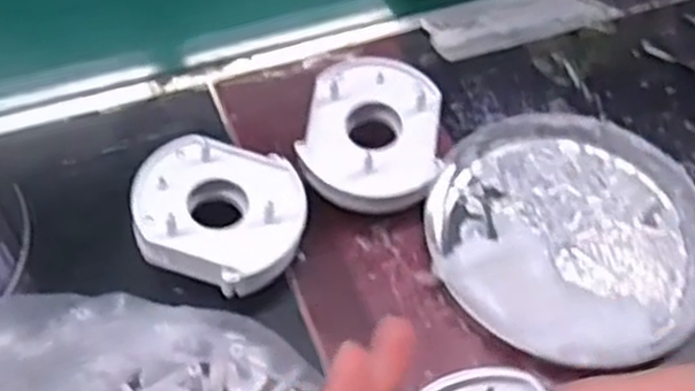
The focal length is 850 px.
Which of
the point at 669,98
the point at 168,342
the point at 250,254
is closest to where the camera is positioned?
the point at 168,342

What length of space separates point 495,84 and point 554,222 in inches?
3.51

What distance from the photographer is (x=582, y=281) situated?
1.253 feet

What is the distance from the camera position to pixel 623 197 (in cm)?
41.0

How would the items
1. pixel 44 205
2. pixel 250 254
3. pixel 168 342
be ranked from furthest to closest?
pixel 44 205
pixel 250 254
pixel 168 342

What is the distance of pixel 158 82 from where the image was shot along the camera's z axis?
0.439m

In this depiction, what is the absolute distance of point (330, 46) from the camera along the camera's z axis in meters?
0.461

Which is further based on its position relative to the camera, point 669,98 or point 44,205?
point 669,98

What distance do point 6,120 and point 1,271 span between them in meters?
0.091

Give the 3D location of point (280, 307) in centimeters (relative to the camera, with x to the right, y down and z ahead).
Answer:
(-2.9, 4.9, 37.2)

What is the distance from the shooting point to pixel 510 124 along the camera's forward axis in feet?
1.394

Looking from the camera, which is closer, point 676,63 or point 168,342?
point 168,342

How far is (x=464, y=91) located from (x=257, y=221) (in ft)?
0.486

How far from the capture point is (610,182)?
0.415 metres

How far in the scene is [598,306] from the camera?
1.196ft

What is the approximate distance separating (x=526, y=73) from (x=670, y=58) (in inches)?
3.15

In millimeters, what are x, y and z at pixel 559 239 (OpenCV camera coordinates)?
(98, 21, 394)

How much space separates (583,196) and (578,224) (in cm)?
1.8

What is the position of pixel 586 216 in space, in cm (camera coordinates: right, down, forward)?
(11.3, 1.0, 40.3)

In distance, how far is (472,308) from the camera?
1.175 ft

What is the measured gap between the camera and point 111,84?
43.9 centimetres

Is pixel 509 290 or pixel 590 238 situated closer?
pixel 509 290
